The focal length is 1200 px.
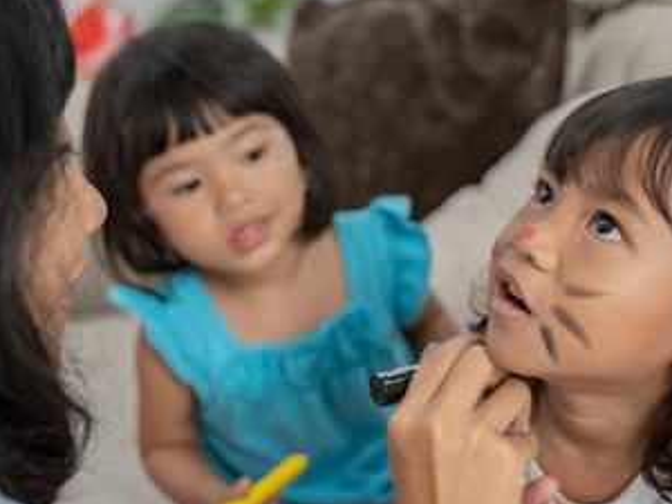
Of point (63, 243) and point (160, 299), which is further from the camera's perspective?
point (160, 299)

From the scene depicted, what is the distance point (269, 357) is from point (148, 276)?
0.53ft

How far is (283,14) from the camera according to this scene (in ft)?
13.7

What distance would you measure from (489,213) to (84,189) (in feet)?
2.10

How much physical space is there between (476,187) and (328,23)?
15.7 inches

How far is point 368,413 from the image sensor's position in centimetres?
124

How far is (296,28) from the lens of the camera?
6.11ft

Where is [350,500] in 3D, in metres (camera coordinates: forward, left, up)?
(1.19, -0.01, -0.24)

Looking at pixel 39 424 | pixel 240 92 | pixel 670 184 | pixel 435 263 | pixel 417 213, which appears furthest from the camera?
pixel 417 213

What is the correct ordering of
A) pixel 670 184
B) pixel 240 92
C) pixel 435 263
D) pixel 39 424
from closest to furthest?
pixel 39 424 → pixel 670 184 → pixel 240 92 → pixel 435 263

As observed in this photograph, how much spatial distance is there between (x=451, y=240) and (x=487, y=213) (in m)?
0.09

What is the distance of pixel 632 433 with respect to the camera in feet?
2.78

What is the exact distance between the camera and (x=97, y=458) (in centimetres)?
144

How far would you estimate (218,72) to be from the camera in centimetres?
114

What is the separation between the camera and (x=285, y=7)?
163 inches

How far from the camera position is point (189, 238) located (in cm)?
115

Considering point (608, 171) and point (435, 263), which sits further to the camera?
point (435, 263)

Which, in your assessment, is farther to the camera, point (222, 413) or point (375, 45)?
point (375, 45)

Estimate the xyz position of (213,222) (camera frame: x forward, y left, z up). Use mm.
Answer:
(1132, 114, 28)

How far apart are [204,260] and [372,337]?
0.63ft

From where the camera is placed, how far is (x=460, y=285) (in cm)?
130

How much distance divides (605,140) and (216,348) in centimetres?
56

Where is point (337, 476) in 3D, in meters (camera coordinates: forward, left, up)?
(1.22, 0.00, -0.22)
